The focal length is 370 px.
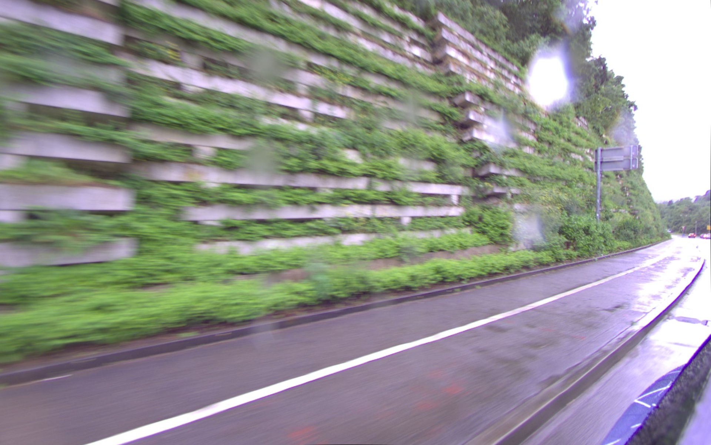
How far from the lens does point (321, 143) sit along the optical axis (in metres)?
7.48

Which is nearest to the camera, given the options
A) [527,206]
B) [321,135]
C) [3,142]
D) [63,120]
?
[3,142]

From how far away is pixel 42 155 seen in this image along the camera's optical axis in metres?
4.24

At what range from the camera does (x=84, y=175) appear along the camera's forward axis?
5196mm

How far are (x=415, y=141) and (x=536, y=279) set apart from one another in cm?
434

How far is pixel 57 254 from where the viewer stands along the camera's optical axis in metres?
4.06

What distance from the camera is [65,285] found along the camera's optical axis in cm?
397

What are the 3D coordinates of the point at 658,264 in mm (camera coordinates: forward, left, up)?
(12177, -10216, -1470)

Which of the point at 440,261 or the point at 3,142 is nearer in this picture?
the point at 3,142

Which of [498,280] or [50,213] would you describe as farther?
[498,280]

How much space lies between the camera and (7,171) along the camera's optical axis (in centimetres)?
395

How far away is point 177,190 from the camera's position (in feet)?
17.7

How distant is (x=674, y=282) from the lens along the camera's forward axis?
8376mm

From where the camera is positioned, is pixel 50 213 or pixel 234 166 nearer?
pixel 50 213

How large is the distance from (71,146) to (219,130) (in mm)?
2107

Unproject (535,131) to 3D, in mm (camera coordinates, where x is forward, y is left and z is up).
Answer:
(15951, -8030, 3607)

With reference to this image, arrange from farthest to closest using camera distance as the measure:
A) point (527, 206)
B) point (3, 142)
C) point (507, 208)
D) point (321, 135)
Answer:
point (527, 206)
point (507, 208)
point (321, 135)
point (3, 142)

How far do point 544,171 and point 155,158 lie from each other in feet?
43.2

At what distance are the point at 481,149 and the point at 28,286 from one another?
36.6 ft

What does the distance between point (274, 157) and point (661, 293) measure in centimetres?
792

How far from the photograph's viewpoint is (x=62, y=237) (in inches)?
156

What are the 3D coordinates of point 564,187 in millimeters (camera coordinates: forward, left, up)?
(15339, -8939, 1240)

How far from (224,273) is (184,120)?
2.41 meters
